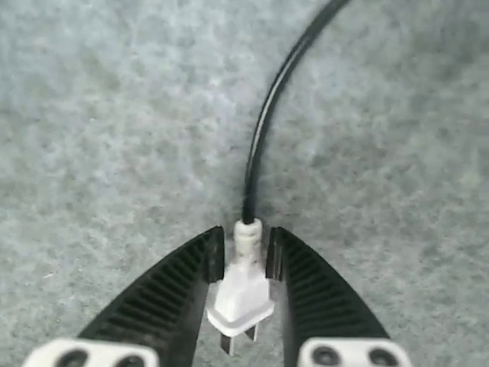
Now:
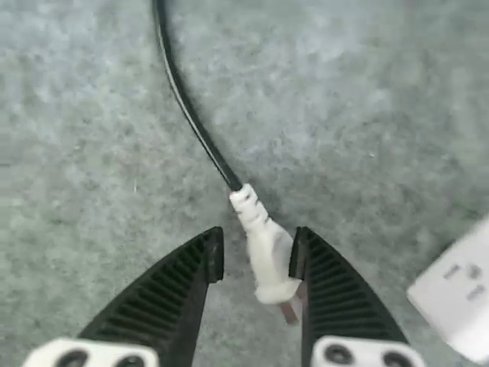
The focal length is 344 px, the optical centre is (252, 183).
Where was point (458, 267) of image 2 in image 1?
out of view
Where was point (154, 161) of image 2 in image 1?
[312, 210]
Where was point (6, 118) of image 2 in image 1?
[176, 182]
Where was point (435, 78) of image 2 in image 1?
out of view
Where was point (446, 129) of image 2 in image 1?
out of view
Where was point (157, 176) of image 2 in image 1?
[314, 223]
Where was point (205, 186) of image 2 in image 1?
[362, 229]
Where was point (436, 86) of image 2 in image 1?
out of view
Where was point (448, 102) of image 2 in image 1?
out of view
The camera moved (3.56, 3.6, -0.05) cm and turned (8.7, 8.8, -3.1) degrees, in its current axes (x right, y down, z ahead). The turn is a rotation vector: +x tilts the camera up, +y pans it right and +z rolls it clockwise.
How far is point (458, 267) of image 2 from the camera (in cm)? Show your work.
In image 1: out of view, so can't triangulate
Depth by eye ≈ 13.3 cm
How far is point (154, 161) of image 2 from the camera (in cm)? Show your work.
In image 1: (312, 210)
Lens distortion: small
Corrected for the turn = (312, 210) rotated by (-8.7, -8.8, 3.1) degrees = (256, 265)
Parallax in y = 265 − 161 = 104 px
Pixels from centre = 265 − 183 = 82 px
Depth = (focal length × move down − pixels from centre × move ahead) ÷ parallax = (344 × 3.6 − 82 × (-0.05)) ÷ 104 = (1238.4 − (-4.1)) ÷ 104 = 1242.5 ÷ 104 = 11.9 cm
